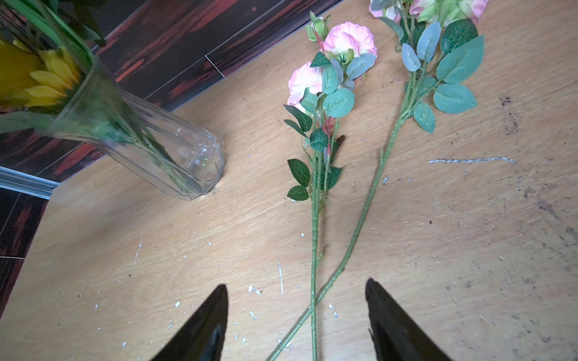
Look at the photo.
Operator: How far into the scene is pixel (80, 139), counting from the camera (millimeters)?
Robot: 214 mm
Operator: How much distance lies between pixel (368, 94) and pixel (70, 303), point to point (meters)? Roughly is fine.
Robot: 0.62 m
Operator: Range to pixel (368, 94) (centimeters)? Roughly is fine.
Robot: 27 cm
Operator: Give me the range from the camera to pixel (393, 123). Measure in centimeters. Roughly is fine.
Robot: 24 cm
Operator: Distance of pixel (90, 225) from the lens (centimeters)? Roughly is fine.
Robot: 45 cm
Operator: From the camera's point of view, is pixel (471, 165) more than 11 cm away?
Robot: Yes
